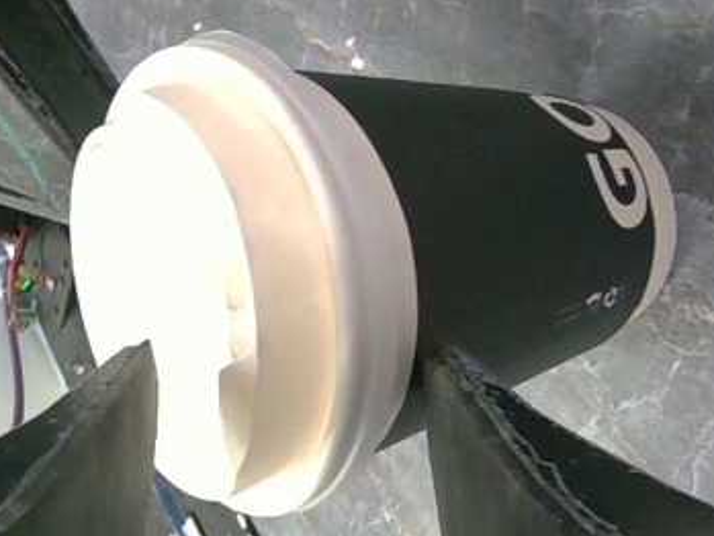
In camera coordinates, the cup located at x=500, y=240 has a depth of 0.16 meters.
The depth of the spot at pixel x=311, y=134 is 0.14 meters.
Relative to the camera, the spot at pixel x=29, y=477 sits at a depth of 0.09 meters.
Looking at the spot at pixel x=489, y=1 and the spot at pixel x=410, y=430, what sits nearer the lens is the spot at pixel x=410, y=430.
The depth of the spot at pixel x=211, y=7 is 0.36 meters.
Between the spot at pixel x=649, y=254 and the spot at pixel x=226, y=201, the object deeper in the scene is the spot at pixel x=649, y=254.
